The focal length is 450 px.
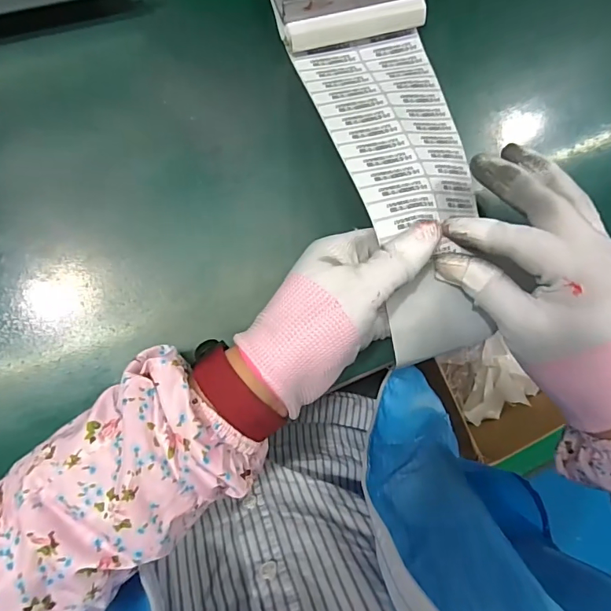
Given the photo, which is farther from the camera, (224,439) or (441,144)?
(441,144)

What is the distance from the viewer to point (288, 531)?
31.0cm

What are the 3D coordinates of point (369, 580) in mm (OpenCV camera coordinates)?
(36, 151, 250)

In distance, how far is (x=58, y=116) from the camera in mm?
299

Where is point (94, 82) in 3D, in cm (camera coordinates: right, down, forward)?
(-14.4, -15.2, 30.5)

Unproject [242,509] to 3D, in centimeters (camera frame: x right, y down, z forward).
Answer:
(-4.8, 15.5, 34.5)

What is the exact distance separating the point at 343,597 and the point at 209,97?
324 mm

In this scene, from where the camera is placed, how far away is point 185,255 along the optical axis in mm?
307

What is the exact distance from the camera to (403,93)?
319mm

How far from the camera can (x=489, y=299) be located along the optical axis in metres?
0.266

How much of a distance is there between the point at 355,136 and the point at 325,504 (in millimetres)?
261

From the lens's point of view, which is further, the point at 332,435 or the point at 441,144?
the point at 332,435

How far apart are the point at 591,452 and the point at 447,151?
0.214 metres

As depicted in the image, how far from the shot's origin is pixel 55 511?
21.0cm

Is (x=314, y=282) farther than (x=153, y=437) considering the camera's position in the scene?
Yes

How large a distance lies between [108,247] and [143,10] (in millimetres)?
170

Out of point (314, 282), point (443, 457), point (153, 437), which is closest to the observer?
point (153, 437)

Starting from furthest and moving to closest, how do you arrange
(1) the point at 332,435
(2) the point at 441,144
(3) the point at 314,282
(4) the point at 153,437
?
(1) the point at 332,435 > (2) the point at 441,144 > (3) the point at 314,282 > (4) the point at 153,437

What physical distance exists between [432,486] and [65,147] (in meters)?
0.344

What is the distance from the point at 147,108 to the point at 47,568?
0.901 ft

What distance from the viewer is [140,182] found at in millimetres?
306

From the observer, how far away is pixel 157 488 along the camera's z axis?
219 mm

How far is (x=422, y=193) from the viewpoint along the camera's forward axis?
0.286 m
